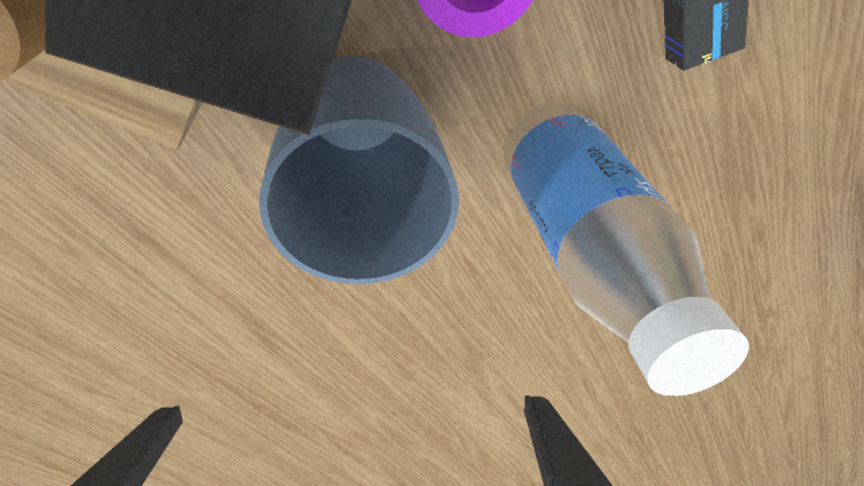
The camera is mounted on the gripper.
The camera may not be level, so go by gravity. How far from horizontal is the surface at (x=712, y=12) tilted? about 0 degrees
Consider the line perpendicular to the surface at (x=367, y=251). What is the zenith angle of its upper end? about 89 degrees
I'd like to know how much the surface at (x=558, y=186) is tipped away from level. about 90 degrees
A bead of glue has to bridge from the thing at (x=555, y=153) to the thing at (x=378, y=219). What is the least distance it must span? about 43 mm
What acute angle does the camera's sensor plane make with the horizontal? about 39 degrees
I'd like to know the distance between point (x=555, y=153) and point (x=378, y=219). about 78 mm
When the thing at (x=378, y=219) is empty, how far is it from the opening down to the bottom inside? about 81 mm
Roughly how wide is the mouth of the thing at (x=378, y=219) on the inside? about 58 mm
